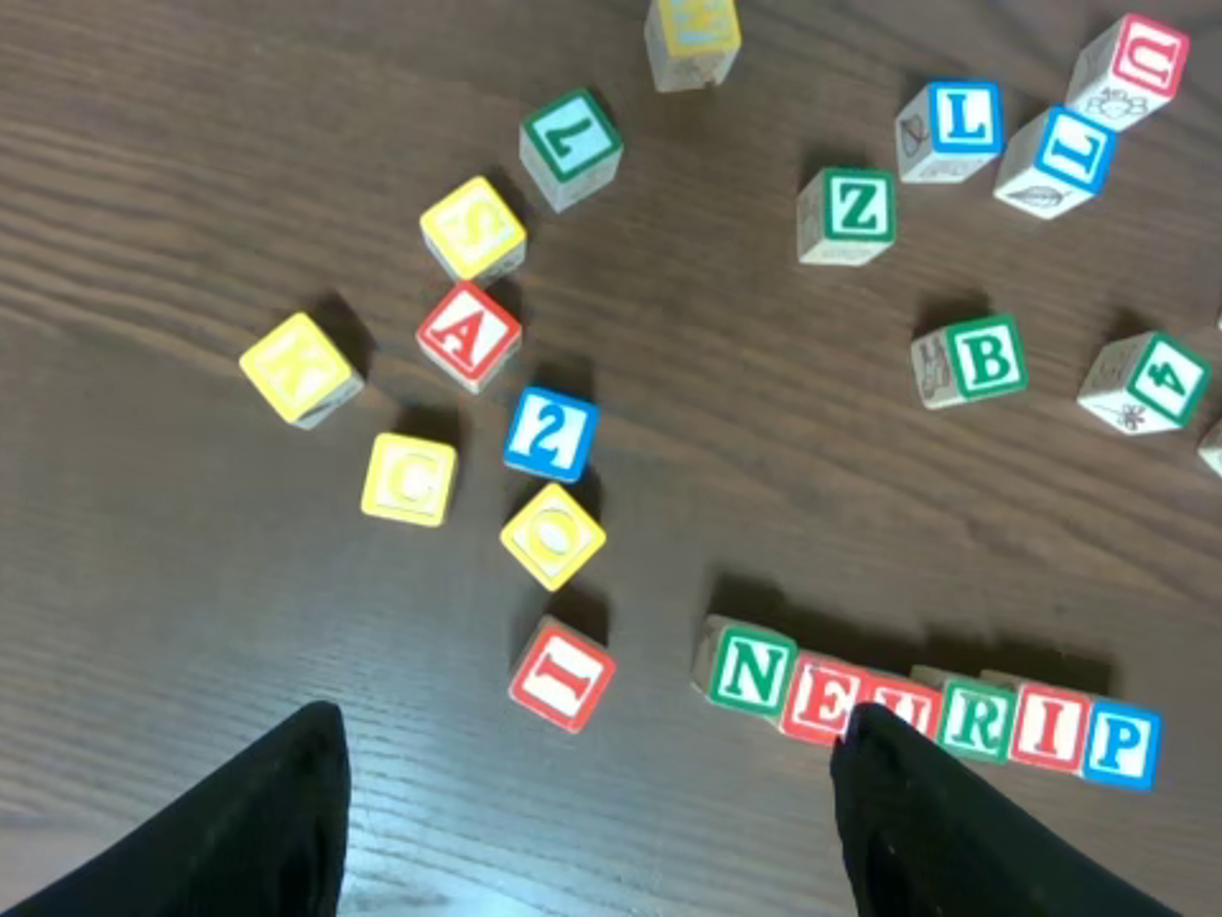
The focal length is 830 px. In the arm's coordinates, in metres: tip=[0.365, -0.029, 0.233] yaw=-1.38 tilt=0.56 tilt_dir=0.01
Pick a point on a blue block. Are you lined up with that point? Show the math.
Blue block: at (556, 421)
Spot straight below the gripper: (515, 597)
Offset right in the image ≈ 0.013 m
Offset up in the image ≈ 0.068 m
Image right, in the arm's axes = (cos(yaw), sin(yaw)) = (cos(-1.38), sin(-1.38)) = (0.190, -0.982)
Image up, in the arm's axes = (-sin(yaw), cos(yaw)) = (0.982, 0.190)
Move = offset right × image right + offset up × image up = 0.013 × (0.190, -0.982) + 0.068 × (0.982, 0.190) = (0.069, 0.000) m
Goal = tip + move = (0.365, -0.029) + (0.069, 0.000) = (0.434, -0.029) m
Length of the move = √(0.069² + 0.000²) = 0.069 m
Lined up (within 0.02 m)? 0.069 ≥ 0.02, so no
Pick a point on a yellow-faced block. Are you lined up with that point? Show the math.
Yellow-faced block: at (548, 536)
Spot straight below the gripper: (515, 597)
Offset right in the image ≈ 0.011 m
Offset up in the image ≈ 0.025 m
Image right, in the arm's axes = (cos(yaw), sin(yaw)) = (cos(-1.38), sin(-1.38)) = (0.190, -0.982)
Image up, in the arm's axes = (-sin(yaw), cos(yaw)) = (0.982, 0.190)
Move = offset right × image right + offset up × image up = 0.011 × (0.190, -0.982) + 0.025 × (0.982, 0.190) = (0.027, -0.006) m
Goal = tip + move = (0.365, -0.029) + (0.027, -0.006) = (0.392, -0.035) m
Length of the move = √(0.027² + (-0.006)²) = 0.028 m
Lined up (within 0.02 m)? 0.028 ≥ 0.02, so no
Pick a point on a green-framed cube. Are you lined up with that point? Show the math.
Green-framed cube: at (571, 149)
Spot straight below the gripper: (515, 597)
Offset right in the image ≈ 0.017 m
Offset up in the image ≈ 0.173 m
Image right, in the arm's axes = (cos(yaw), sin(yaw)) = (cos(-1.38), sin(-1.38)) = (0.190, -0.982)
Image up, in the arm's axes = (-sin(yaw), cos(yaw)) = (0.982, 0.190)
Move = offset right × image right + offset up × image up = 0.017 × (0.190, -0.982) + 0.173 × (0.982, 0.190) = (0.173, 0.016) m
Goal = tip + move = (0.365, -0.029) + (0.173, 0.016) = (0.538, -0.013) m
Length of the move = √(0.173² + 0.016²) = 0.174 m
Lined up (within 0.02 m)? 0.174 ≥ 0.02, so no
